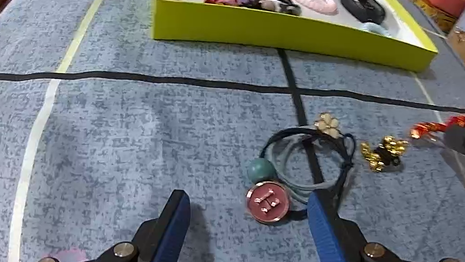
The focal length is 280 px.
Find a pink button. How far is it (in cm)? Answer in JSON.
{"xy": [267, 201], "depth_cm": 12.5}
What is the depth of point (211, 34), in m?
0.19
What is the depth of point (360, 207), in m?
0.14
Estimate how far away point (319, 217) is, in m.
0.10
